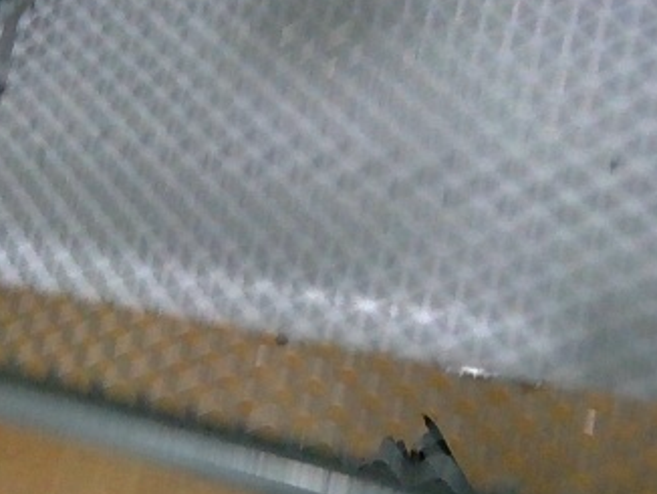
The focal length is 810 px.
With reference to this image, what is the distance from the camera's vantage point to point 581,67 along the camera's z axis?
150 millimetres

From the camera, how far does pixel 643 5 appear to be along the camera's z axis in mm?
150

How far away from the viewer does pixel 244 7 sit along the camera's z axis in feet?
0.566

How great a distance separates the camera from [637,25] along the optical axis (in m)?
0.149

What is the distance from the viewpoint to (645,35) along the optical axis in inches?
5.85

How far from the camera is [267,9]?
6.75 inches
